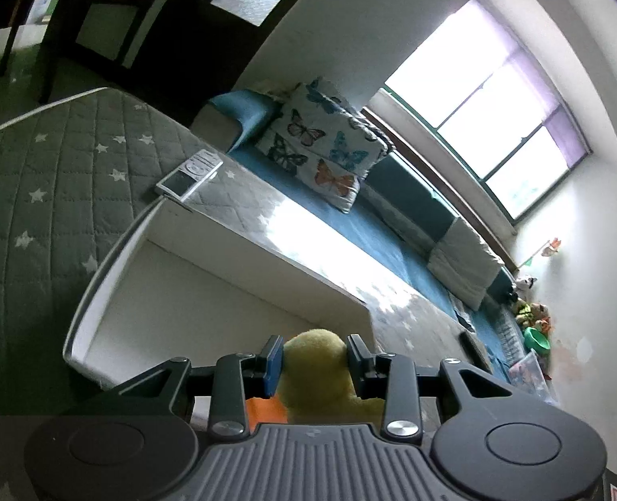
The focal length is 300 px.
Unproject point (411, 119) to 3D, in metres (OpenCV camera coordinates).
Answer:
(0.846, -1.108, 2.217)

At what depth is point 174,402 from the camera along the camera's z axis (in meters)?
0.066

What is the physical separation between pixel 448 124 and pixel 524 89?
0.916 meters

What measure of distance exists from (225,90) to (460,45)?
78.24 inches

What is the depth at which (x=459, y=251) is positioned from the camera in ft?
6.228

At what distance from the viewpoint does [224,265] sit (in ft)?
1.060

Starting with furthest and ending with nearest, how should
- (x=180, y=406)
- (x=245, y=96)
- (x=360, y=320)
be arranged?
(x=245, y=96) → (x=360, y=320) → (x=180, y=406)

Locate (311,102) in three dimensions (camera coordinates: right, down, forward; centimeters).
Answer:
(1.2, -78.8, 145.1)

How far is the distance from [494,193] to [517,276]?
856 mm

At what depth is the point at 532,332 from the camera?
5.667ft

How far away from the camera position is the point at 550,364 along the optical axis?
61.17 inches

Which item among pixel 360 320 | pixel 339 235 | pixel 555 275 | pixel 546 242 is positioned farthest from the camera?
pixel 546 242

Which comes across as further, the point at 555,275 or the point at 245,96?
the point at 555,275

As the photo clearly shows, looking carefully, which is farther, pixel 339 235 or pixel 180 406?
pixel 339 235

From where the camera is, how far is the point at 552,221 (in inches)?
85.11

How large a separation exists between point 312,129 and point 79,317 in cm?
151.4

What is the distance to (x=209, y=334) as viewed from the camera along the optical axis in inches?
10.96

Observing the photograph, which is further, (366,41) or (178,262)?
(366,41)

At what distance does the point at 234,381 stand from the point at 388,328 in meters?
0.459

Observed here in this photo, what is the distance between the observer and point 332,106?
1461 millimetres

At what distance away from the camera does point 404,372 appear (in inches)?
3.34

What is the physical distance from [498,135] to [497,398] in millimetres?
2993

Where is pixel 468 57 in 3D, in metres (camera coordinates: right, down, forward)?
(1.367, -1.720, 1.923)
